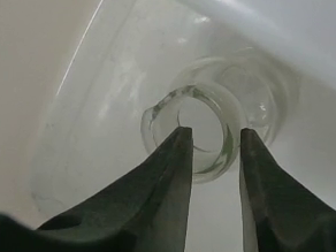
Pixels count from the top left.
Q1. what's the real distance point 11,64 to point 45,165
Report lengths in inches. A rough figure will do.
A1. Around 3 inches.

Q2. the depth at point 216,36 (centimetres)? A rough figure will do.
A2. I'd estimate 22 centimetres.

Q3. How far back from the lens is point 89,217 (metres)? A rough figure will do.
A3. The depth is 0.08 metres.

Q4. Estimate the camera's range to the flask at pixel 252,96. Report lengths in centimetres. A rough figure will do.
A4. It's 20 centimetres away.

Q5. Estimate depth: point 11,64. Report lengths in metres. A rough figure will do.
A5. Approximately 0.23 metres.

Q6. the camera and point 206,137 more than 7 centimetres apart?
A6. Yes.

